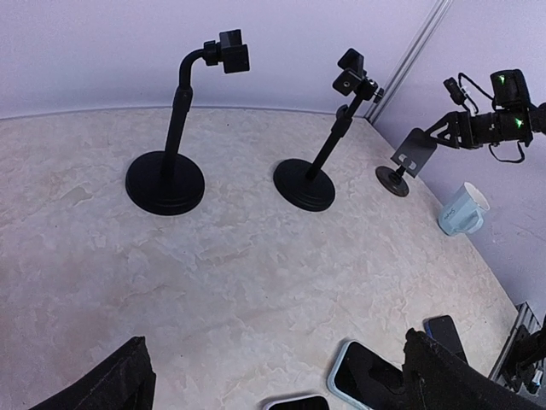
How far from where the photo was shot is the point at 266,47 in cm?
55.9

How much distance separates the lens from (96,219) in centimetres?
32.4

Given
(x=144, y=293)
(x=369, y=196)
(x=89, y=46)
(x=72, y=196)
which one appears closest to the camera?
(x=144, y=293)

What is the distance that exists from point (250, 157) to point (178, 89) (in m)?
0.23

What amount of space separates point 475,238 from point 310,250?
0.57 meters

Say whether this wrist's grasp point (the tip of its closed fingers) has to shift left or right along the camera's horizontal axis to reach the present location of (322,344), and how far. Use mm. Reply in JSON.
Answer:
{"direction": "right", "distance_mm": 57}

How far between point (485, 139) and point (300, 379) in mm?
496

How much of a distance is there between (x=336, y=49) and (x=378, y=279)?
1.729ft

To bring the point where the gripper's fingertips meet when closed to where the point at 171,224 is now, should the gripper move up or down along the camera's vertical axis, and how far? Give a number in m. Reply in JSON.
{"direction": "up", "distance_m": 0.027}

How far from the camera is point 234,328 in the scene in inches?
12.10

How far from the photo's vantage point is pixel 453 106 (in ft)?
2.30

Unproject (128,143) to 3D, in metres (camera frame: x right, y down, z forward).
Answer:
(-0.227, -0.097, 0.426)

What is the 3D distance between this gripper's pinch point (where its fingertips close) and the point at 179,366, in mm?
216

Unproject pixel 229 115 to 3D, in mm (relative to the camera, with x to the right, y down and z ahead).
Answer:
(-89, -180, 584)

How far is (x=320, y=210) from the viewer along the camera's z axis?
0.49 metres

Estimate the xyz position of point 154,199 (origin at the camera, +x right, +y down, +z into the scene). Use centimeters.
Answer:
(-15.1, -0.8, 36.2)

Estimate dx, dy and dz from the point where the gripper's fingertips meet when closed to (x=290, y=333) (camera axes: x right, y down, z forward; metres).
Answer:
(0.018, 0.097, 0.233)

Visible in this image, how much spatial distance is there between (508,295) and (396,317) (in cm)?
51.6

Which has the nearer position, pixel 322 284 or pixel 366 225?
pixel 322 284

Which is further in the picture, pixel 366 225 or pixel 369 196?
pixel 369 196

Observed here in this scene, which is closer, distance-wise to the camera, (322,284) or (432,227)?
(322,284)

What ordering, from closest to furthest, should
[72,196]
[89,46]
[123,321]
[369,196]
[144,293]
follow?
[123,321]
[144,293]
[72,196]
[89,46]
[369,196]

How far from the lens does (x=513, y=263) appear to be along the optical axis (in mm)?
611

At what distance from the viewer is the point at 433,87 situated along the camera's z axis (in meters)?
0.74

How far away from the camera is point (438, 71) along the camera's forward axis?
28.08 inches

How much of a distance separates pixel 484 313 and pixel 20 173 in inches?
32.96

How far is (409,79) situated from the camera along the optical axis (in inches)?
31.28
